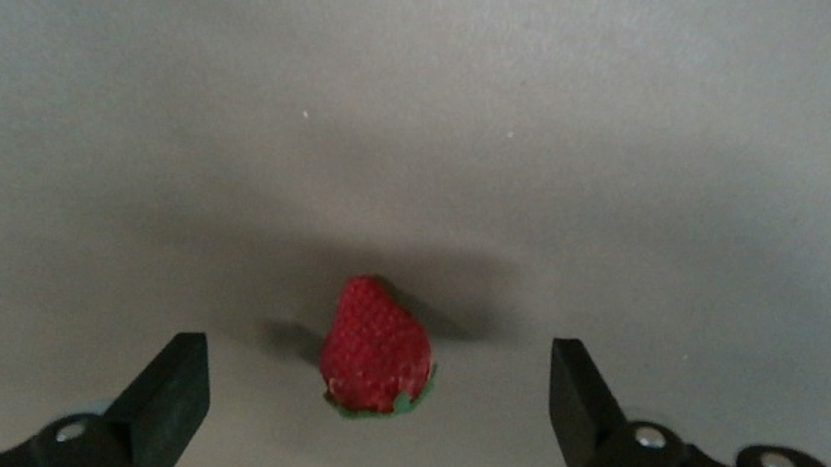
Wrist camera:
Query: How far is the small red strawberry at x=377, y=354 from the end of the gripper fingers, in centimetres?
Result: 1.4 centimetres
